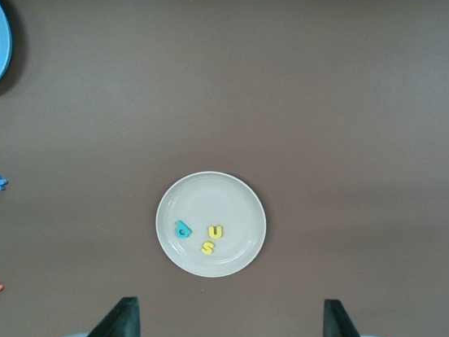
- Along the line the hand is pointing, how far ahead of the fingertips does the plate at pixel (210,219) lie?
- About 16.5 inches.
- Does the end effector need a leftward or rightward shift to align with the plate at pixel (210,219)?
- Left.
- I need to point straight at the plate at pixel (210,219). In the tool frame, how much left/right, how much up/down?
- Left 2.7 inches; down 1.6 inches.
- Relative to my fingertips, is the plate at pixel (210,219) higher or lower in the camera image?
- Higher.
